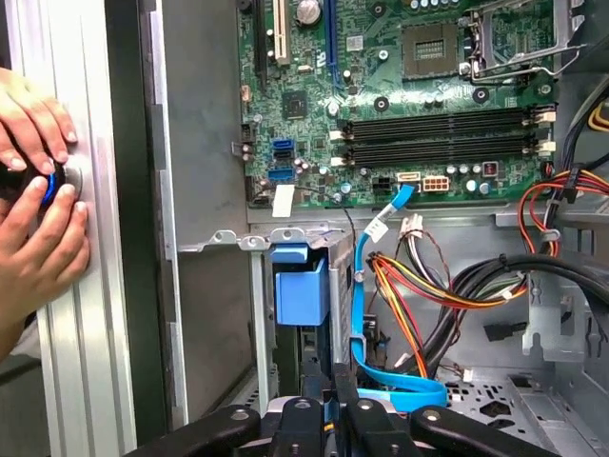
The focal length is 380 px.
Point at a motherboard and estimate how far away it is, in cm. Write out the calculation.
Pixel: (371, 97)
Edge pixels: (242, 103), (554, 103)
Apparent size = 554 - 242 = 312 px
True size ≈ 24.8 cm
Distance = focal length * true size / apparent size = 380 * 24.8 / 312 = 30.2 cm
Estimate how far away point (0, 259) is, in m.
0.356
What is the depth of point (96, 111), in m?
0.390
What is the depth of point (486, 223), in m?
0.306
